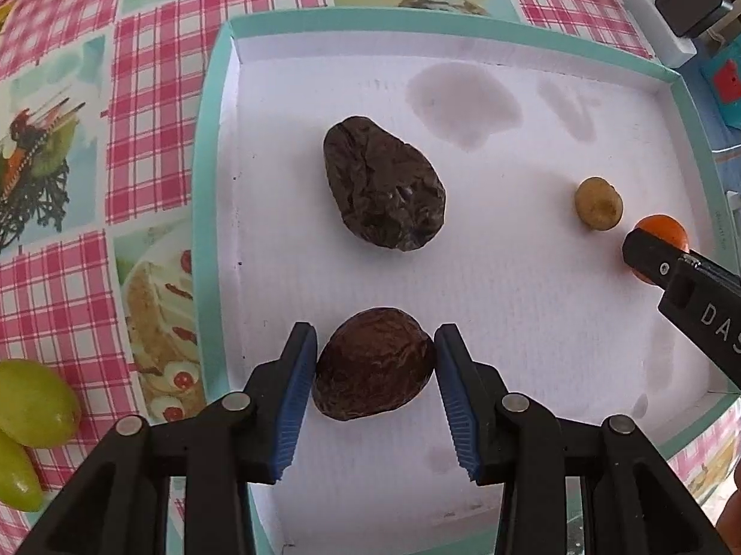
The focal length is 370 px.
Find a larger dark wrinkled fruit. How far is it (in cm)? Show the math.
Position in the image: (386, 188)
Endpoints: (339, 207), (426, 159)
Span in the image = sqrt((426 - 339)^2 + (207 - 159)^2) = 99 px
Real span: about 3.5 cm
Depth = focal length * real span / span in the image = 370 * 3.5 / 99 = 13.1 cm
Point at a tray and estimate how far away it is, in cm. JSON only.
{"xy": [515, 112], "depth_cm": 17.2}
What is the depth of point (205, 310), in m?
0.108
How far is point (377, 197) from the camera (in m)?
0.120
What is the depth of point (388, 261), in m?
0.146
